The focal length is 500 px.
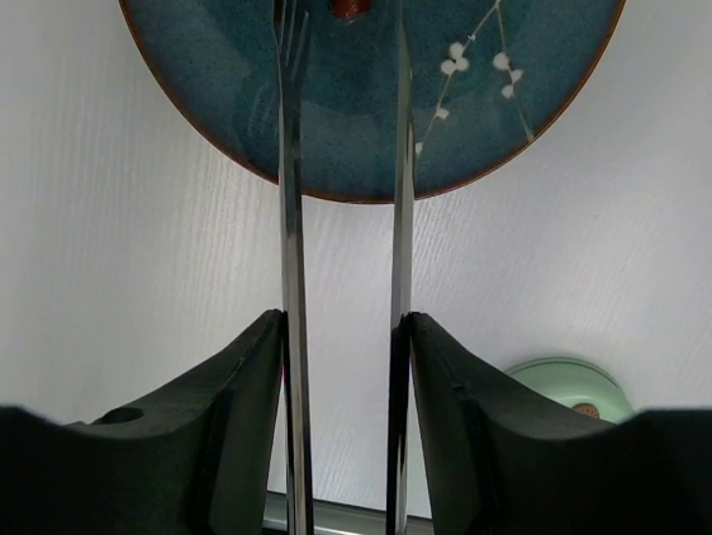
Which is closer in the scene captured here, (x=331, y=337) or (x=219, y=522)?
(x=219, y=522)

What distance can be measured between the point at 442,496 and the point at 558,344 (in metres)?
0.219

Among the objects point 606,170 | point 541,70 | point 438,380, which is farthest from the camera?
point 606,170

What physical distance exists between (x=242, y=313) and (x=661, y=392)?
0.265 m

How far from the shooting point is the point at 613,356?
0.300 m

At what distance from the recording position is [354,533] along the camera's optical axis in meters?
0.344

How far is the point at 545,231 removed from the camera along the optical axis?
270 mm

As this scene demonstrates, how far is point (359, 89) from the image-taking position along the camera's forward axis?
23.0cm

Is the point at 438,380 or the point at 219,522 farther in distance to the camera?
the point at 438,380

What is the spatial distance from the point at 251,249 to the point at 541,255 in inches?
6.33

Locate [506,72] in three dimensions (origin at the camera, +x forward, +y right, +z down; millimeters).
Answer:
(224, 69, -89)

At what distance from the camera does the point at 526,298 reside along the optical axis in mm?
284

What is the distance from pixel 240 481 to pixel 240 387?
0.059 feet

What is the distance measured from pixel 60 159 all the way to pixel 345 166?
148mm

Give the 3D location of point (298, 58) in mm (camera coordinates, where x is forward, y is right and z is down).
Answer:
(225, -26, -96)

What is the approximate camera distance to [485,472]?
0.229ft

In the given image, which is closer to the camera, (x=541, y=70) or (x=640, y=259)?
(x=541, y=70)

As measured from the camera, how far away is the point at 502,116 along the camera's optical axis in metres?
0.225

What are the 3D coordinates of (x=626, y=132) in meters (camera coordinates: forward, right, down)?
(0.251, 0.139, -0.070)

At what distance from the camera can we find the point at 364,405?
30.9 centimetres

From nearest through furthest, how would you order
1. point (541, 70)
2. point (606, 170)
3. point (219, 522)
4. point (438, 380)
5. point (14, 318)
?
point (219, 522)
point (438, 380)
point (541, 70)
point (606, 170)
point (14, 318)

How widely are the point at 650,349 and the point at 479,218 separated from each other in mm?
139

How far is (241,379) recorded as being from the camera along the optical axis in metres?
0.093
